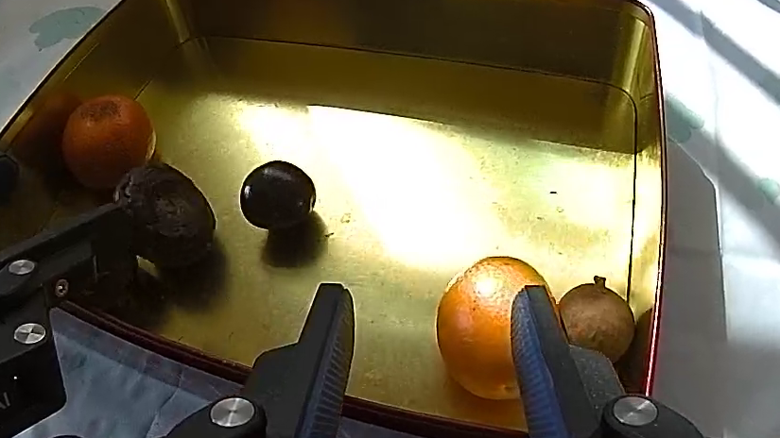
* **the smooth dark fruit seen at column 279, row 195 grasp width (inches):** 1.1
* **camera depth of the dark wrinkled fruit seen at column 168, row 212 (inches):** 7.4
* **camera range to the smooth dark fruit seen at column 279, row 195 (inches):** 7.8
